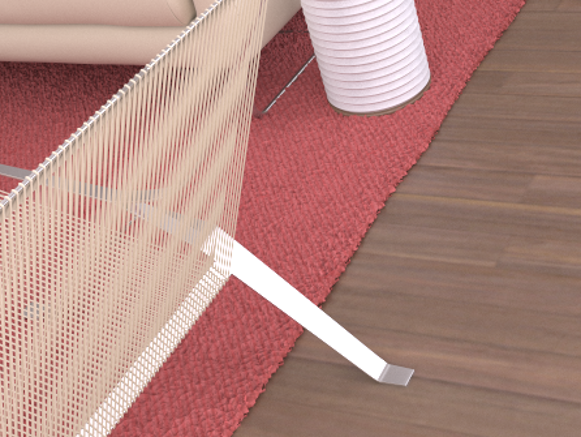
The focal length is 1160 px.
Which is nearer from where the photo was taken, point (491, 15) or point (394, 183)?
point (394, 183)

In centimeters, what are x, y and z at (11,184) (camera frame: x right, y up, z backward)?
(-62, 8, -266)

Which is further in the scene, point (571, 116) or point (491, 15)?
point (491, 15)

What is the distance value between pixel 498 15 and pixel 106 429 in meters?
1.55

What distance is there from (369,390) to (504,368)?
216 millimetres

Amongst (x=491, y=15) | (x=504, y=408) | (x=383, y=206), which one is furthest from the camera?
(x=491, y=15)

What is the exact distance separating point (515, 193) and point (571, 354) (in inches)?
17.8

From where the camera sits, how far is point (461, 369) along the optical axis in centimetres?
182

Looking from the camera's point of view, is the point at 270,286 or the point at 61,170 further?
the point at 270,286

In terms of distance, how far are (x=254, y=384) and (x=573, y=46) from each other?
1143 millimetres

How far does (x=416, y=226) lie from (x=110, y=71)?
1.19 metres

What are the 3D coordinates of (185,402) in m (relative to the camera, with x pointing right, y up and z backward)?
(-0.17, -0.30, -1.91)

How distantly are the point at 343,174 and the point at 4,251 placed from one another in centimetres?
129

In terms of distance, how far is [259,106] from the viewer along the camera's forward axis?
8.70 ft

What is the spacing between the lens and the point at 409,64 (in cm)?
246

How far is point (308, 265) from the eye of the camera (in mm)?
2115

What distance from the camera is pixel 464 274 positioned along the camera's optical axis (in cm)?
200

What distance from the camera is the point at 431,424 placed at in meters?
1.74

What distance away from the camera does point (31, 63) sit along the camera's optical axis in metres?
3.17

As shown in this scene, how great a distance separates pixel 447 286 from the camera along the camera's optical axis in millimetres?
1990

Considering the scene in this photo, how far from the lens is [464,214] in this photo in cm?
214

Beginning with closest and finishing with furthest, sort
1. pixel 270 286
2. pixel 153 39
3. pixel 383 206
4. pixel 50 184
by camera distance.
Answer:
pixel 50 184 → pixel 270 286 → pixel 383 206 → pixel 153 39

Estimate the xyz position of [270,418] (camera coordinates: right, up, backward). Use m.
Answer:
(-0.03, -0.31, -1.85)
